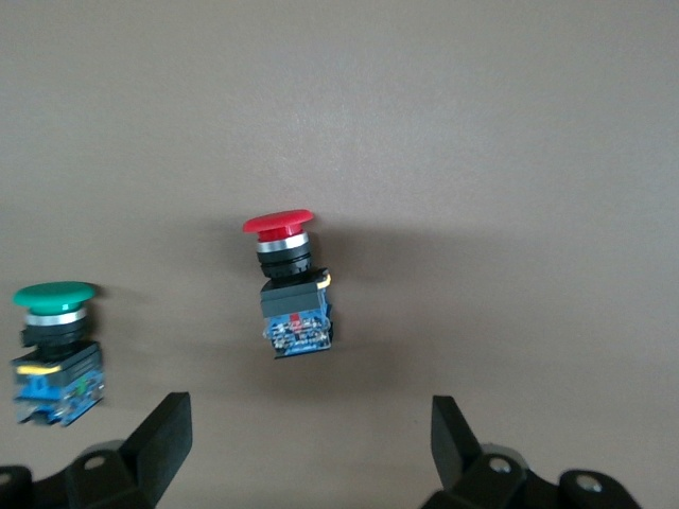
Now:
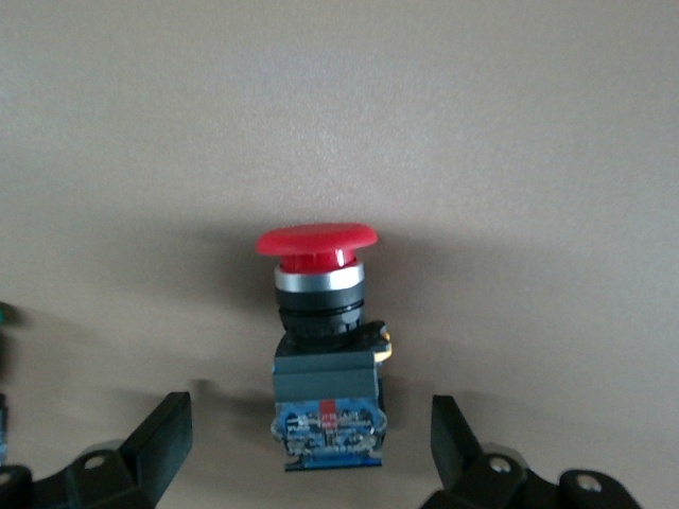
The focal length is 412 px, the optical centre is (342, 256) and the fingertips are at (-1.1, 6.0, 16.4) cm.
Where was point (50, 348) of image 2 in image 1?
[124, 310]
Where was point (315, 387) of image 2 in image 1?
[286, 306]
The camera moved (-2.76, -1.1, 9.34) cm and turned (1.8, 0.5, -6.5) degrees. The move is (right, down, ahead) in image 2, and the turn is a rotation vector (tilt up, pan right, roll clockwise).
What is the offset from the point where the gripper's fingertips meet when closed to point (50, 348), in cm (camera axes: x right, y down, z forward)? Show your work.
In image 1: (124, 310)
Lens distortion: small
Without the rotation = (124, 310) rotated by (-1.8, -0.5, 6.5) degrees = (113, 298)
Shift in x = 113 − 50 = 63 px
Pixels from centre = 113 − 342 = -229 px
Depth = (focal length × move right − pixels from centre × move ahead) / shift = (412 × (-2.76) − (-229) × 9.34) / 63 = (-1137.12 − (-2138.86)) / 63 = 1001.74 / 63 = 15.9 cm
Right of the camera = (x − centre x) × depth / focal length = (50 − 342) × 15.9 / 412 = -11.3 cm
Down from the camera = (y − centre y) × depth / focal length = (348 − 256) × 15.9 / 412 = 3.6 cm
From the fingertips = (right, down, depth) − fingertips = (-11.3, 3.6, 15.9) − (-1.1, 6.0, 16.4) = (-10.2, -2.4, -0.5) cm
Between the fingers? no
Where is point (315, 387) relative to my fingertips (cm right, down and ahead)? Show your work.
In image 1: (286, 306)
Lens distortion: small
Without the rotation = (286, 306) rotated by (-1.8, -0.5, 6.5) degrees = (276, 312)
Shift in y = 312 − 387 = -75 px
Pixels from centre = 312 − 256 = 56 px
Depth = (focal length × move down − pixels from centre × move ahead) / shift = (412 × (-1.1) − 56 × 9.34) / (-75) = (-453.2 − 523.04) / (-75) = -976.24 / (-75) = 13.0 cm
Right of the camera = (x − centre x) × depth / focal length = (315 − 342) × 13.0 / 412 = -0.9 cm
Down from the camera = (y − centre y) × depth / focal length = (387 − 256) × 13.0 / 412 = 4.1 cm
From the fingertips = (right, down, depth) − fingertips = (-0.9, 4.1, 13.0) − (-1.1, 6.0, 16.4) = (0.2, -1.9, -3.4) cm
Between the fingers? no
